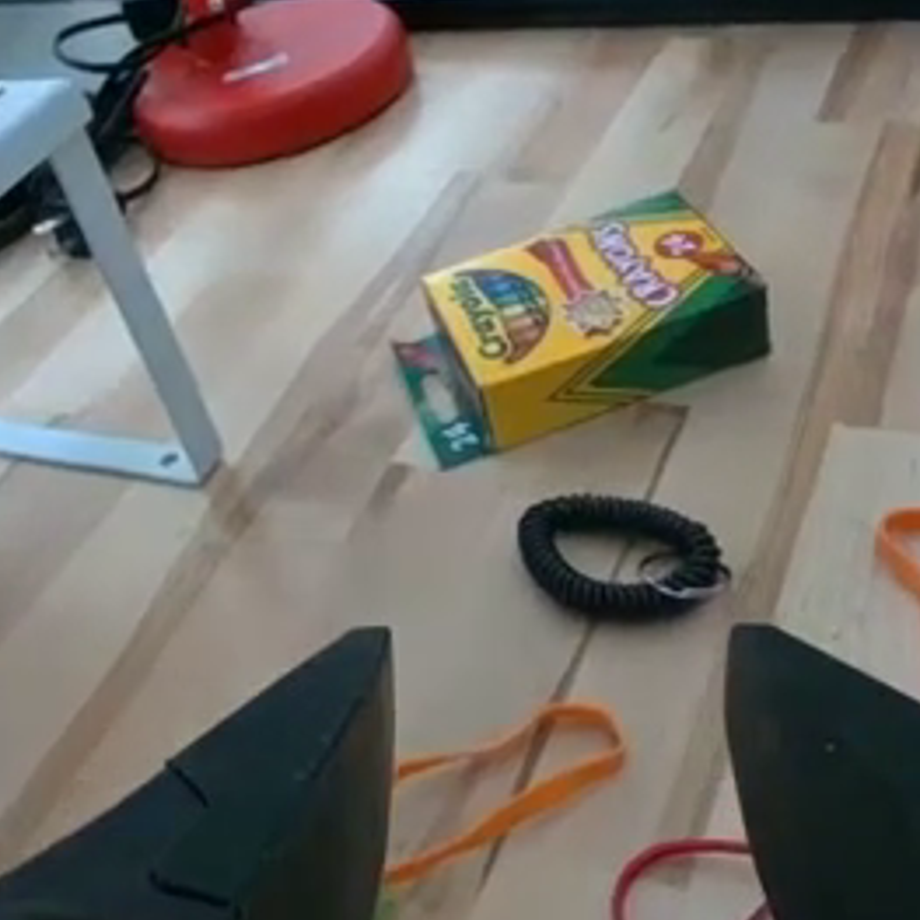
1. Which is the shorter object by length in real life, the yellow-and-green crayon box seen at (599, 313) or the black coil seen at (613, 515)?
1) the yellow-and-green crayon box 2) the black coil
2
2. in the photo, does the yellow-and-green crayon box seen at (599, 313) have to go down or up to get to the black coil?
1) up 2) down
2
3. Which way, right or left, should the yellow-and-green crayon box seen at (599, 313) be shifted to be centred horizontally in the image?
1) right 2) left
2
